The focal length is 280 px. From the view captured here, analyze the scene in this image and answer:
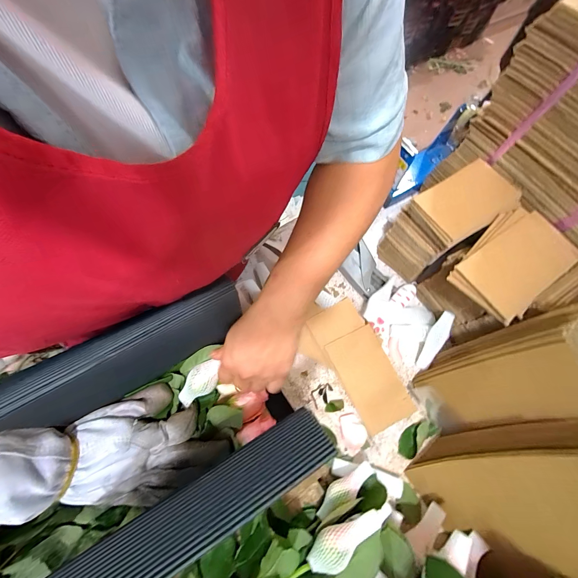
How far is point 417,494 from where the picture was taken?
0.37m

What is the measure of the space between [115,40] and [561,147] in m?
0.47

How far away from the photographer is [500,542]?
1.009ft

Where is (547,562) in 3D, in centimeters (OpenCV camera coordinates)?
(25.2, 26.8, 27.3)

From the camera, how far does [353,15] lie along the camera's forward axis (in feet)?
0.55

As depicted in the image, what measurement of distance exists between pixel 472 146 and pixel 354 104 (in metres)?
0.32

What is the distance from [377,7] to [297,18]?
0.07 meters

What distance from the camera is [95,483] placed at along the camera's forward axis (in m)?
0.28

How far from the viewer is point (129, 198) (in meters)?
0.12

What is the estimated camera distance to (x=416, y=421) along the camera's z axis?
0.40 meters

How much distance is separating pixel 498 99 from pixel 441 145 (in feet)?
0.71

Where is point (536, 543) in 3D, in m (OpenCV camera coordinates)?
(0.246, 0.252, 0.277)

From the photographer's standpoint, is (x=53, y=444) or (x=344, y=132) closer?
(x=344, y=132)

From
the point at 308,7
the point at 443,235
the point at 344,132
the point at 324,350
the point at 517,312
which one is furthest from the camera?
the point at 324,350

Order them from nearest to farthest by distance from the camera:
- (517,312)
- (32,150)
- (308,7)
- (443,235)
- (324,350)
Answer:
(32,150) < (308,7) < (517,312) < (443,235) < (324,350)

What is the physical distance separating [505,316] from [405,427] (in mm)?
204

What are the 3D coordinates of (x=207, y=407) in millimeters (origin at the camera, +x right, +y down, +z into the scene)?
(-105, 152, 359)

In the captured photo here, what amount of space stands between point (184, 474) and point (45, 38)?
0.36 meters

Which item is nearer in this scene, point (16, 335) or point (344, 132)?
point (16, 335)

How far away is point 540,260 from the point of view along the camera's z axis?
354 millimetres

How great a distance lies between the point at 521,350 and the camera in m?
0.30

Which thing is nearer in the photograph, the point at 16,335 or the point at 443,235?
the point at 16,335

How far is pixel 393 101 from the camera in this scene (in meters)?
0.24
